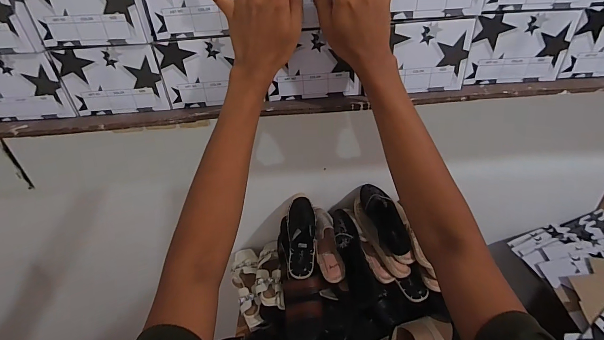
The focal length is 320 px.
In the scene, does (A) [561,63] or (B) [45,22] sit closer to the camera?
(B) [45,22]

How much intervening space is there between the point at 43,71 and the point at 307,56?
0.385 metres

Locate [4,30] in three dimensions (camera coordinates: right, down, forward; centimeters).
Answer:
(-39.5, -18.5, 42.0)

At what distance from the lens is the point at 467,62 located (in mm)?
474

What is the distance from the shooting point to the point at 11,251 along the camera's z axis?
1.133 m

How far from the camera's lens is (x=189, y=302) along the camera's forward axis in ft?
1.099

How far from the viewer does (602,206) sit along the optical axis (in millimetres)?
1084

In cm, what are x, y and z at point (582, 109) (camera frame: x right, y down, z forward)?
(104.7, -22.7, 118.1)

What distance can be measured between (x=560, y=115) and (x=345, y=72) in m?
1.167

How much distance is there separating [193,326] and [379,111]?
1.104 feet

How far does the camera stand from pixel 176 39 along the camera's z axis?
1.459ft

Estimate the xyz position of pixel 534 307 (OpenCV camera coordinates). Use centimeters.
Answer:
(76.5, 45.4, 104.2)

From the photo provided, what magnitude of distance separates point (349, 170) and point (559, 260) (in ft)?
2.381

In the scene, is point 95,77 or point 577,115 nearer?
point 95,77

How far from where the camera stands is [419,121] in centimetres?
41.0

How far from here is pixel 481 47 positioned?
1.536 feet

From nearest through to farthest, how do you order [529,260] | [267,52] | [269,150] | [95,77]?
[267,52]
[95,77]
[269,150]
[529,260]

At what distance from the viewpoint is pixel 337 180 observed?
0.966 metres

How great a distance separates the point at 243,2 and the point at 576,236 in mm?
1270

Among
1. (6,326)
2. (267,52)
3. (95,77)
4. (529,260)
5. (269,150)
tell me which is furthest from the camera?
(6,326)

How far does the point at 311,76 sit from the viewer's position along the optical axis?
48.2 cm

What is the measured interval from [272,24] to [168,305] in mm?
337

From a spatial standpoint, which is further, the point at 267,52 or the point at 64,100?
the point at 64,100
